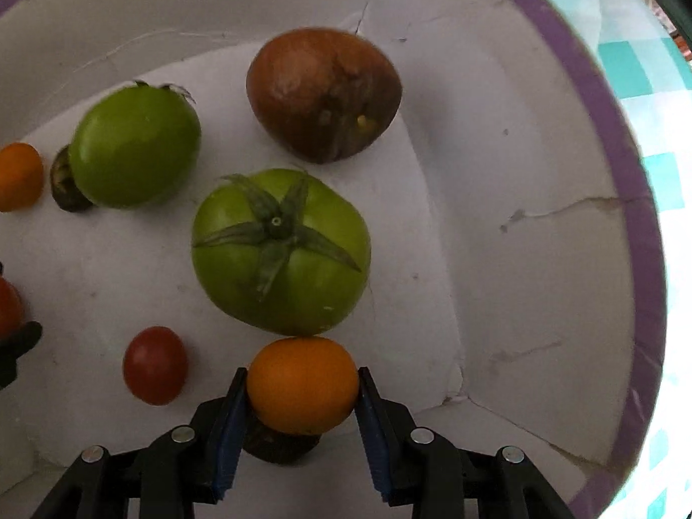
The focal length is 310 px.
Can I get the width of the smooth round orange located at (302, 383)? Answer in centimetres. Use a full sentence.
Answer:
In reality, the smooth round orange located at (302, 383) is 3.8 cm wide.
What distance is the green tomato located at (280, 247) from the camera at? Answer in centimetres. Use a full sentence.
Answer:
Seen from the camera, the green tomato located at (280, 247) lies at a depth of 8.8 cm.
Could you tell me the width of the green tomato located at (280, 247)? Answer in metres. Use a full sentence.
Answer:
Side to side, the width of the green tomato located at (280, 247) is about 0.061 m.
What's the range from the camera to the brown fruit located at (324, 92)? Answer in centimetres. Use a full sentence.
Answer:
The z-distance from the camera to the brown fruit located at (324, 92) is 9.0 cm.
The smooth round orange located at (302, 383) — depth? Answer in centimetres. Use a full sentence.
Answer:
The estimated depth of the smooth round orange located at (302, 383) from the camera is 9.5 cm.
